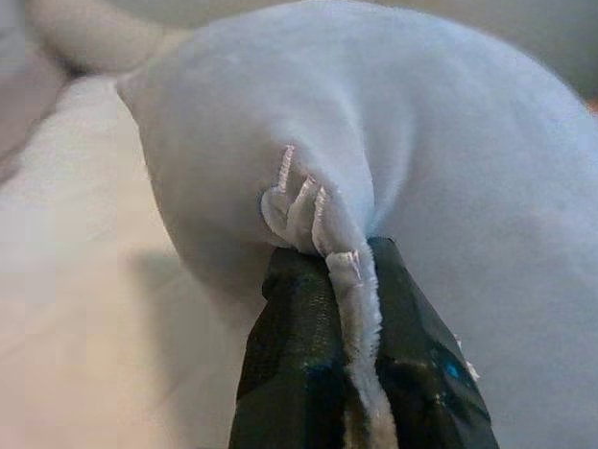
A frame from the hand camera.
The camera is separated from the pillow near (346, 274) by 7 centimetres.
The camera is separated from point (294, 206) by 8 centimetres.
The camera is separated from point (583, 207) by 12 centimetres.
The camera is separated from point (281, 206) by 8 centimetres.
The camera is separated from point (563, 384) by 9 centimetres.
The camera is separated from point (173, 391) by 29 centimetres.
